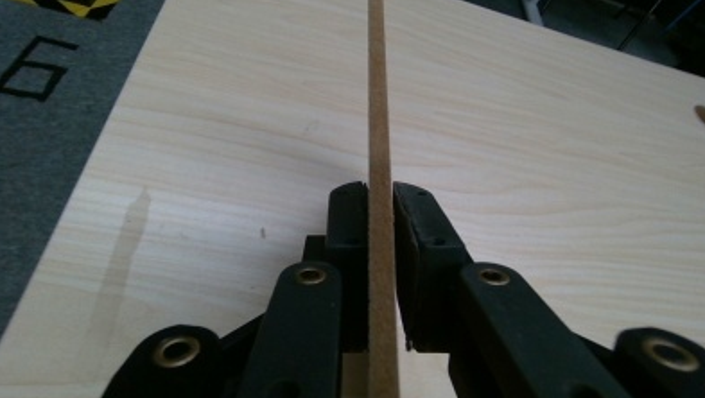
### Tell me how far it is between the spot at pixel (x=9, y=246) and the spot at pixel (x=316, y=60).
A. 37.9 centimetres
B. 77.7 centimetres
B

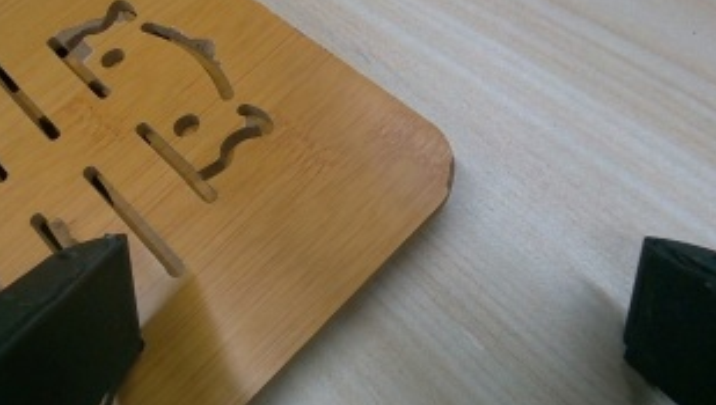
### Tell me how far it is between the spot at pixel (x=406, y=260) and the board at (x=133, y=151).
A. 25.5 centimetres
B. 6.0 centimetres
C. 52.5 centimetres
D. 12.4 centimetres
B

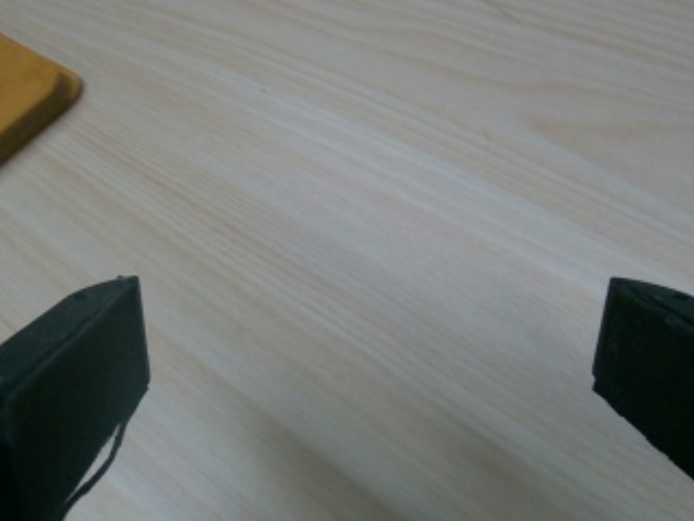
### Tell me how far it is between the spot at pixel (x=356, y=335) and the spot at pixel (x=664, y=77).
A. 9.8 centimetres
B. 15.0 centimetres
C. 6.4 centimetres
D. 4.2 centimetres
B

